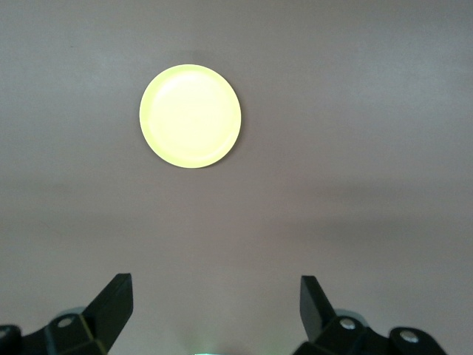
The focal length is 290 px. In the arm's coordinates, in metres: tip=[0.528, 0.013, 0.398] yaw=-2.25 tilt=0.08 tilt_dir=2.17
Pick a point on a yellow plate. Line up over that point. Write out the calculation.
Yellow plate: at (191, 117)
Going straight down, the gripper lands at: (235, 170)
Error right in the picture ≈ -0.080 m
Error up in the picture ≈ 0.102 m
Picture right, in the arm's axes = (cos(yaw), sin(yaw)) = (cos(-2.25), sin(-2.25)) = (-0.628, -0.778)
Picture up, in the arm's axes = (-sin(yaw), cos(yaw)) = (0.778, -0.628)
Move = error right · picture right + error up · picture up = -0.080 · (-0.628, -0.778) + 0.102 · (0.778, -0.628) = (0.130, -0.002) m
Goal = tip + move = (0.528, 0.013) + (0.130, -0.002) = (0.658, 0.011) m
Length of the move = √(0.130² + (-0.002)²) = 0.130 m
Lined up before the move (within 0.02 m)? 0.130 ≥ 0.02, so no
